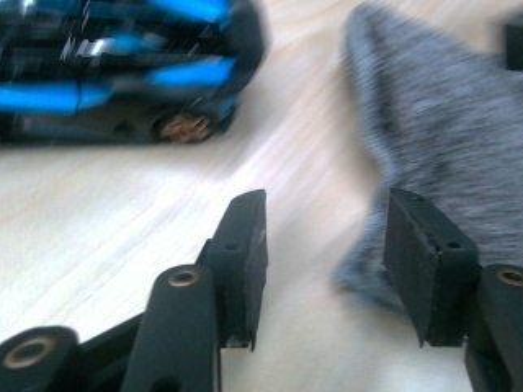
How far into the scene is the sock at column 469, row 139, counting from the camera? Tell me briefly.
The z-distance from the camera to the sock at column 469, row 139 is 0.14 metres.
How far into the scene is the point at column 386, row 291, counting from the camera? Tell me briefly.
The z-distance from the camera to the point at column 386, row 291 is 0.12 metres.
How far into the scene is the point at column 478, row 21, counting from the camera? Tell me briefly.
The z-distance from the camera to the point at column 478, row 21 is 0.21 metres.
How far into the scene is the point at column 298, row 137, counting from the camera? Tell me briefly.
The z-distance from the camera to the point at column 298, row 137 is 0.16 metres.
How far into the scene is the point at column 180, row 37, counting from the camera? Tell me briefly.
The z-distance from the camera to the point at column 180, row 37 is 0.13 metres.
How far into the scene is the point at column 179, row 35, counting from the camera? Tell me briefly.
The z-distance from the camera to the point at column 179, row 35 is 0.13 metres.
